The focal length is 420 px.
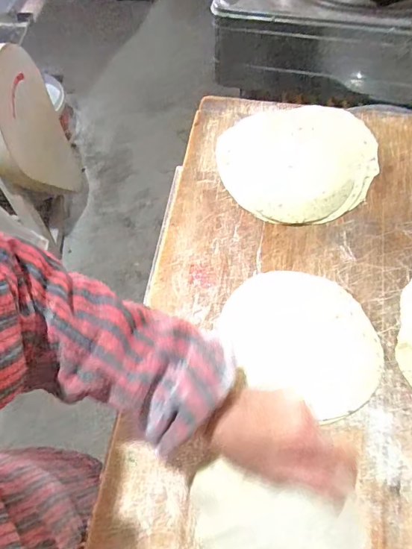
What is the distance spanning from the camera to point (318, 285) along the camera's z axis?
1.534ft

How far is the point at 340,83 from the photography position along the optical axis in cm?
101.3

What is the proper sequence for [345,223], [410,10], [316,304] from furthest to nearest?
[410,10]
[345,223]
[316,304]

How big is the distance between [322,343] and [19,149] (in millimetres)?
976

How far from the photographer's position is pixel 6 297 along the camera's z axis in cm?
25.1

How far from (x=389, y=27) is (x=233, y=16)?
32.8 centimetres

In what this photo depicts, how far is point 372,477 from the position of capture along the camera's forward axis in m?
0.389

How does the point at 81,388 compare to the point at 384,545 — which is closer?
the point at 81,388

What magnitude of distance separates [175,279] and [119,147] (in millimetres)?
1380

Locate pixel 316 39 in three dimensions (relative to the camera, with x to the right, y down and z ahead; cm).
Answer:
(24.5, -51.9, 92.9)

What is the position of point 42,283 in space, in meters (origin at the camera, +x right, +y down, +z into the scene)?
(-0.118, 0.007, 0.303)

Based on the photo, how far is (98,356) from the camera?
295 mm

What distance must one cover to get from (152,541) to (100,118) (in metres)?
1.706

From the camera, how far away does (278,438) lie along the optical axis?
306 millimetres

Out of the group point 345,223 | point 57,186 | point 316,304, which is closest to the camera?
point 316,304

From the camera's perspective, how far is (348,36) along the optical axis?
90.2 centimetres

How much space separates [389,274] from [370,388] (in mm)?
133

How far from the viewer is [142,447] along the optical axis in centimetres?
40.4

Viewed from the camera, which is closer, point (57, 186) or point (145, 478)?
point (145, 478)

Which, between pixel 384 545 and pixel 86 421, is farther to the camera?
pixel 86 421

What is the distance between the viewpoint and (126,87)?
73.37 inches

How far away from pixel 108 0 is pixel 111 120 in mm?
918

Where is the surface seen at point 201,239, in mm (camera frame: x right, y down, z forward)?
(-5, -42, 504)
